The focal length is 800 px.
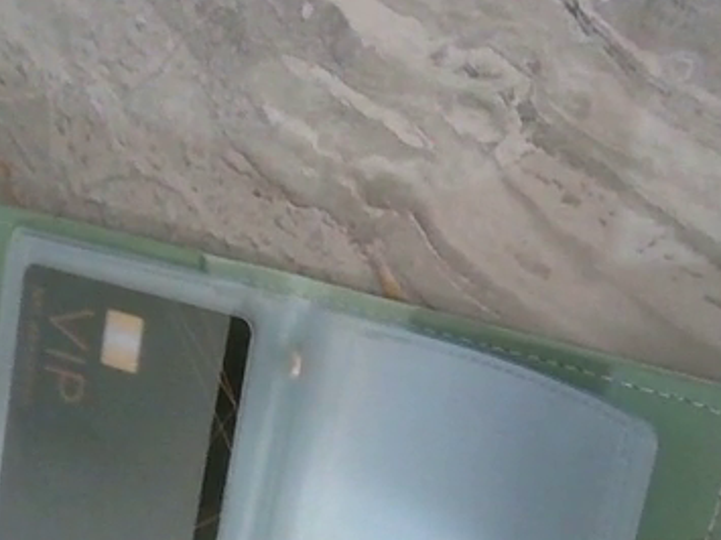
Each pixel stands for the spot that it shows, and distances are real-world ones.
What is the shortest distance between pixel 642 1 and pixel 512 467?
77 millimetres

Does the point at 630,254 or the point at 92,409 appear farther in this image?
the point at 92,409

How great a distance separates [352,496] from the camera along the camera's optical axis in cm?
13.6

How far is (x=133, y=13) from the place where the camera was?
16.7 cm

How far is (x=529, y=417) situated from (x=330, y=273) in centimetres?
4.6

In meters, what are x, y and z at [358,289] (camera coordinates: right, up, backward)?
(0.000, -0.004, -0.147)

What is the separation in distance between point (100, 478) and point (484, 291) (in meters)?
0.085

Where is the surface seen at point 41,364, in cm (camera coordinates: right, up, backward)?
(-6.5, -1.9, -16.2)

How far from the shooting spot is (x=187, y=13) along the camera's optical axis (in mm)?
162

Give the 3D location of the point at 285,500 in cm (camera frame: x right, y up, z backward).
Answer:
(-1.4, -4.3, -14.3)

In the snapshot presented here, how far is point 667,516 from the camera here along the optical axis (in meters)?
0.123

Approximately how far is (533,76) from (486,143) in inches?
0.52

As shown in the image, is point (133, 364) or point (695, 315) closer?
point (695, 315)

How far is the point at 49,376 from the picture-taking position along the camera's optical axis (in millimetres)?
161

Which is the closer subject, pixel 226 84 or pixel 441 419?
pixel 441 419

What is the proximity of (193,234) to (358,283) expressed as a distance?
1.45 inches

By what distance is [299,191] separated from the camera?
15.1 cm

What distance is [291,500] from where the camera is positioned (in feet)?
0.467

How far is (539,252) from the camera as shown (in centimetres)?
13.3

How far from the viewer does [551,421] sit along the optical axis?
125mm

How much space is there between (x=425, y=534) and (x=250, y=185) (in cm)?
7.3
